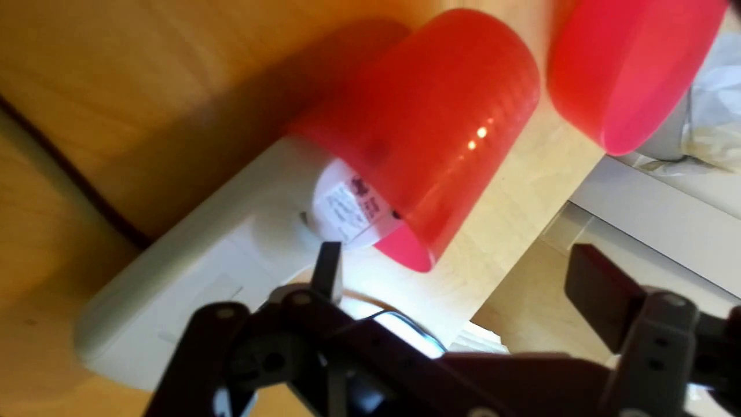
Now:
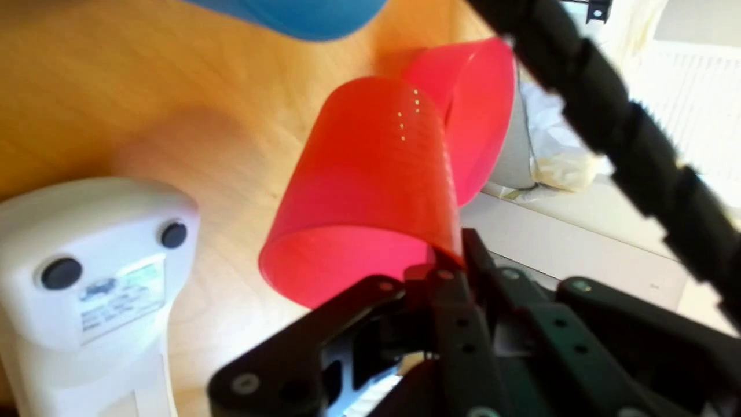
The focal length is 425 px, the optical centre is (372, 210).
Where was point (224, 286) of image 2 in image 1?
hidden
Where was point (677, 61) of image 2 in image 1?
out of view
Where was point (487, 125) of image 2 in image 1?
[673, 61]
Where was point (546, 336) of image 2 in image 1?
on the gripper
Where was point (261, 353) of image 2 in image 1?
on the gripper
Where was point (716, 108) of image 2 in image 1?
out of view
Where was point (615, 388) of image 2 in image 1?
on the gripper
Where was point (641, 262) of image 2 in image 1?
out of view
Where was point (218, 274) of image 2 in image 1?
hidden
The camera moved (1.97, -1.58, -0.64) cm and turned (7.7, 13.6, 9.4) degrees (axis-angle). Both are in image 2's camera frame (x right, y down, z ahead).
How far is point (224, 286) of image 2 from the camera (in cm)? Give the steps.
Match in image 1: hidden, so can't triangulate
Estimated depth ≈ 21.8 cm
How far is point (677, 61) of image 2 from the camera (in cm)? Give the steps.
Match in image 1: out of view, so can't triangulate
Estimated depth ≈ 200.0 cm
